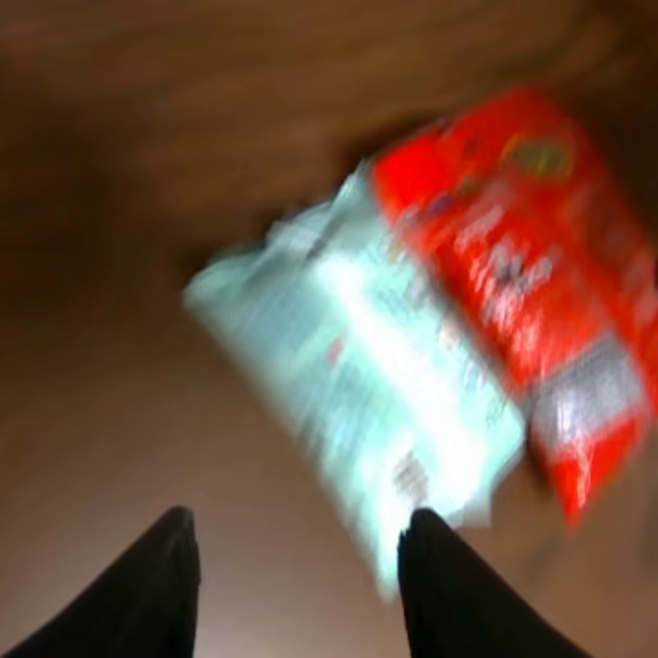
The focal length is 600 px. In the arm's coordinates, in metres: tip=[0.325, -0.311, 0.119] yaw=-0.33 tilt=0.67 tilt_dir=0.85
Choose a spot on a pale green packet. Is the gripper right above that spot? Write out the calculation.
Pale green packet: pixel (322, 309)
Where the gripper would land: (186, 474)
Offset right in the picture ≈ 0.043 m
Offset up in the picture ≈ 0.059 m
Picture right, in the arm's axes = (cos(yaw), sin(yaw)) = (cos(-0.33), sin(-0.33)) = (0.946, -0.324)
Picture up, in the arm's axes = (-sin(yaw), cos(yaw)) = (0.324, 0.946)
Move = offset right * picture right + offset up * picture up = 0.043 * (0.946, -0.324) + 0.059 * (0.324, 0.946) = (0.060, 0.042) m
Goal = tip + move = (0.325, -0.311) + (0.060, 0.042) = (0.385, -0.269) m
Length of the move = sqrt(0.060^2 + 0.042^2) = 0.073 m
Lined up (within 0.02 m)? 0.073 >= 0.02, so no
